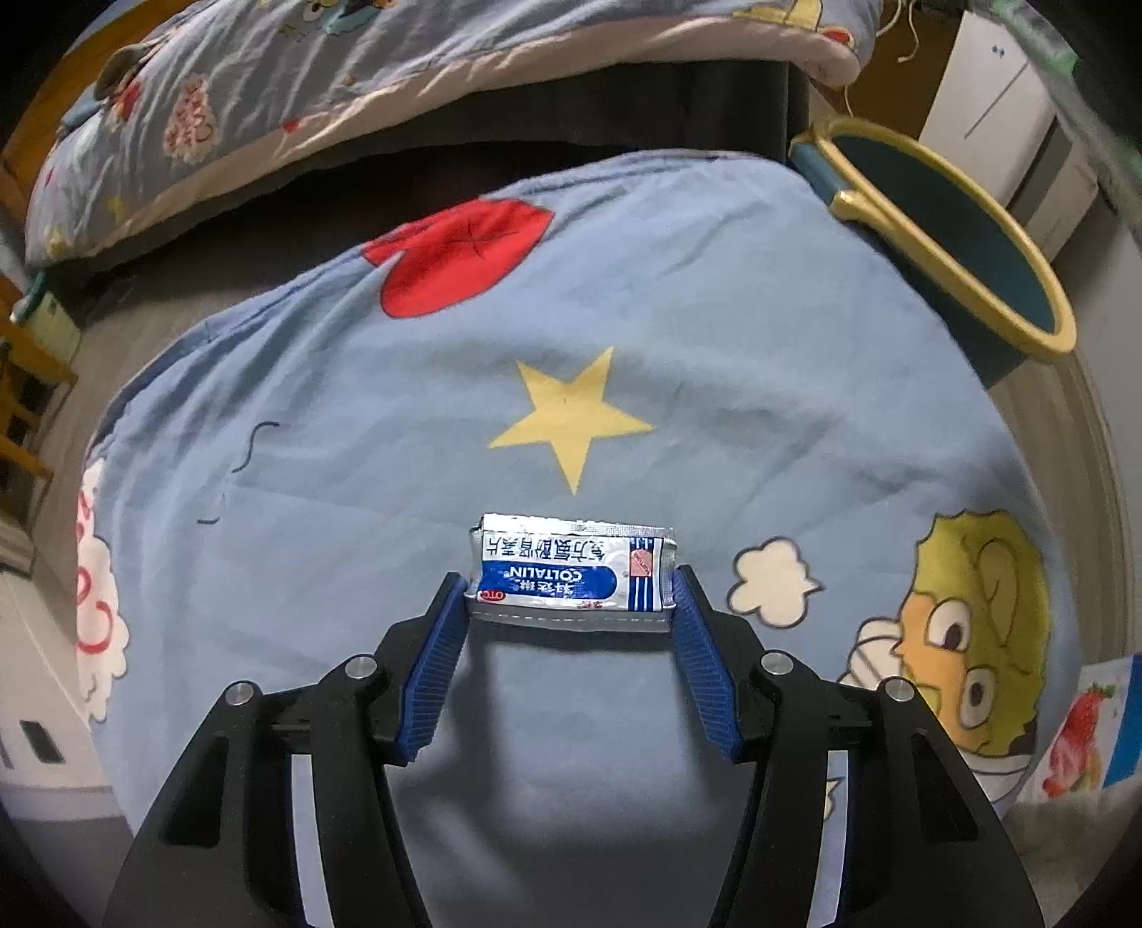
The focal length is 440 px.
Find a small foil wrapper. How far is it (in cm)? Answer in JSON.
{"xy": [541, 572], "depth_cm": 11.4}
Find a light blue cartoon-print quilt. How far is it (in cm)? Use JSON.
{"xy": [287, 485], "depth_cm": 14.7}
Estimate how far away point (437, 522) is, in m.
0.141
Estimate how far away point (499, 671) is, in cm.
12.4
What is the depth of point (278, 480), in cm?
14.7
